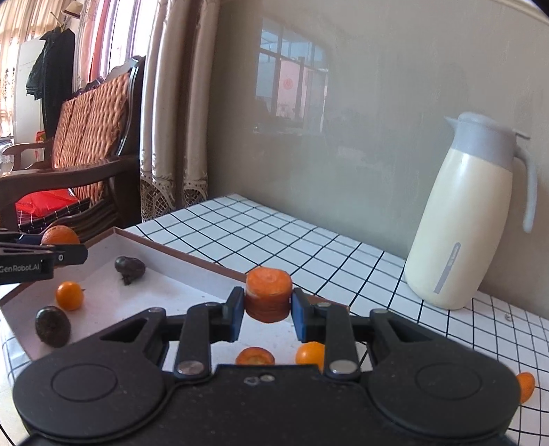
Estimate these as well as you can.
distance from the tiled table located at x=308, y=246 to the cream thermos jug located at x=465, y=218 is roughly 26.2cm
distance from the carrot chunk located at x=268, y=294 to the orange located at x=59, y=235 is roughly 20.1cm
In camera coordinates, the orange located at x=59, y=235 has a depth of 17.7cm.
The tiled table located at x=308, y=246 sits 44.5cm from the camera.
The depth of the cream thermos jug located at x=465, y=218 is 26.8cm.
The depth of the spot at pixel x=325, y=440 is 3.4cm.
